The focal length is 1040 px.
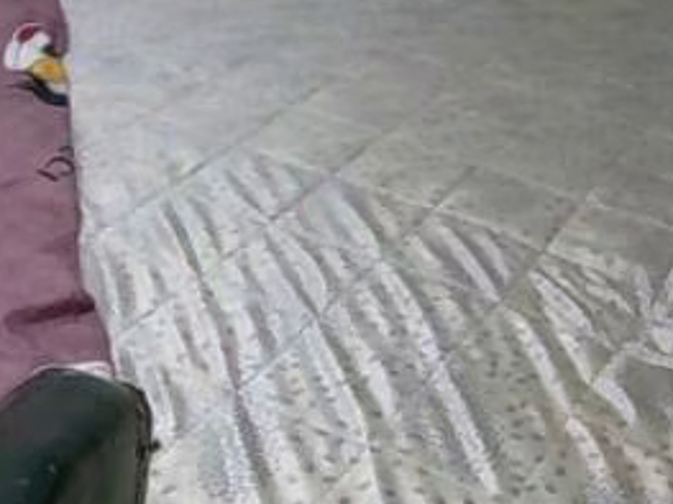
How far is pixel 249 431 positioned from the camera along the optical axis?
2.085 ft

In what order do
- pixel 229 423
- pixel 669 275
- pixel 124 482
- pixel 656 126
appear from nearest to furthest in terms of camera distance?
pixel 124 482 → pixel 229 423 → pixel 669 275 → pixel 656 126

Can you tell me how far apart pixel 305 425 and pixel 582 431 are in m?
0.179

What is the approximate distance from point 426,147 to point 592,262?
20.7 cm

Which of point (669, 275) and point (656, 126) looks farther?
point (656, 126)

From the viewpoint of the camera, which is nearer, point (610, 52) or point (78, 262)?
point (78, 262)

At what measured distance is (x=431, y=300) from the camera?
30.27 inches

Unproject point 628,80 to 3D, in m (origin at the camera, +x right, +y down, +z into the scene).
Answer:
(0.316, -0.183, 1.146)

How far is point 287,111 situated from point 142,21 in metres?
0.238

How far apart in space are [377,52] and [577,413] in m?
0.568

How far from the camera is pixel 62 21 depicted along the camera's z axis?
1.068 meters

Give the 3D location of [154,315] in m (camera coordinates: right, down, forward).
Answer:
(-0.125, 0.045, 0.720)

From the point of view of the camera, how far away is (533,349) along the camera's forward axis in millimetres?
732

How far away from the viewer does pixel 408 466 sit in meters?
0.623

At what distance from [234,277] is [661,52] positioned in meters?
0.694

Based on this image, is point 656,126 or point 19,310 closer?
point 19,310

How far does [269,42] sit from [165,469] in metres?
0.629

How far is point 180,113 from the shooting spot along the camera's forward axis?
969 mm

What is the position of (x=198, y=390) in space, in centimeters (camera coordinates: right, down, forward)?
(-8.8, 8.9, 66.2)

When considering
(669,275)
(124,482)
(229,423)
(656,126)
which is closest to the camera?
(124,482)

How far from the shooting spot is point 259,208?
33.43 inches

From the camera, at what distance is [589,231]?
872 millimetres

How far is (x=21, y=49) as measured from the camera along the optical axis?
3.246 feet
